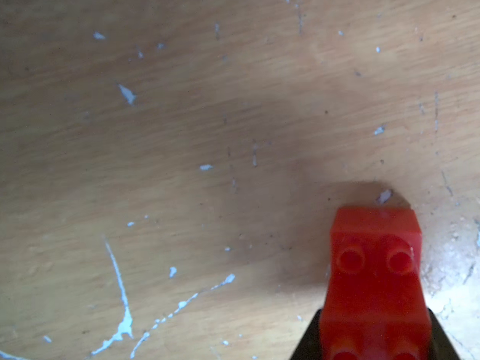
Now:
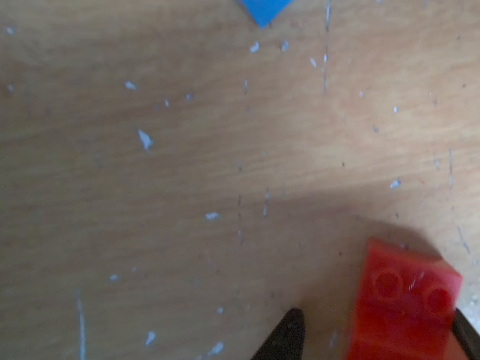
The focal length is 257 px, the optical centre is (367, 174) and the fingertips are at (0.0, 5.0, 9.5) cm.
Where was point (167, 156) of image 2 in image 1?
[153, 111]
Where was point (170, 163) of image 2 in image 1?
[157, 118]
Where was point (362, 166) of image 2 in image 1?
[345, 113]
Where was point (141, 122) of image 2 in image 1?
[119, 76]
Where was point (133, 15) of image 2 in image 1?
out of view
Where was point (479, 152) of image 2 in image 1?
[468, 93]
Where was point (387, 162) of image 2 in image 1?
[370, 108]
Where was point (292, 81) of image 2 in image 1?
[265, 22]
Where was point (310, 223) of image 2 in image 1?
[299, 171]
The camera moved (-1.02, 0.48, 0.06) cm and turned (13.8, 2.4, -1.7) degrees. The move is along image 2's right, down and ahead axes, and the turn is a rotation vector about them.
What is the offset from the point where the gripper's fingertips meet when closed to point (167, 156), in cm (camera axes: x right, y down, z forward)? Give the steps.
In image 1: (153, 111)
Lens distortion: small
With the camera's turn undone = (153, 111) rotated by (-13.8, -2.4, 1.7) degrees = (143, 167)
Shift in x = 143 - 167 = -24 px
Pixels from centre = 143 - 367 = -224 px
Depth = (focal length * move right - pixels from centre * move ahead) / shift = (257 * (-1.02) - (-224) * 0.06) / (-24) = (-262.14 - (-13.44)) / (-24) = -248.7 / (-24) = 10.4 cm
Right of the camera = (x - centre x) * depth / focal length = (167 - 367) * 10.4 / 257 = -8.1 cm
Down from the camera = (y - centre y) * depth / focal length = (156 - 174) * 10.4 / 257 = -0.7 cm
Offset = (right, down, depth) - fingertips = (-8.1, -0.7, 10.4) - (0.0, 5.0, 9.5) = (-8.1, -5.7, 0.9) cm
Would the fingertips close on that exact spot? no
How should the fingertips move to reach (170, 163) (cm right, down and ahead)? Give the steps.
In image 1: (157, 118)
Lens distortion: small
With the camera's turn undone = (157, 118) rotated by (-13.8, -2.4, 1.7) degrees = (145, 174)
Shift in x = 145 - 170 = -25 px
Pixels from centre = 145 - 367 = -222 px
Depth = (focal length * move right - pixels from centre * move ahead) / shift = (257 * (-1.02) - (-222) * 0.06) / (-25) = (-262.14 - (-13.32)) / (-25) = -248.82 / (-25) = 10.0 cm
Right of the camera = (x - centre x) * depth / focal length = (170 - 367) * 10.0 / 257 = -7.7 cm
Down from the camera = (y - centre y) * depth / focal length = (163 - 174) * 10.0 / 257 = -0.4 cm
Offset = (right, down, depth) - fingertips = (-7.7, -0.4, 10.0) - (0.0, 5.0, 9.5) = (-7.7, -5.4, 0.5) cm
Would the fingertips close on that exact spot? no
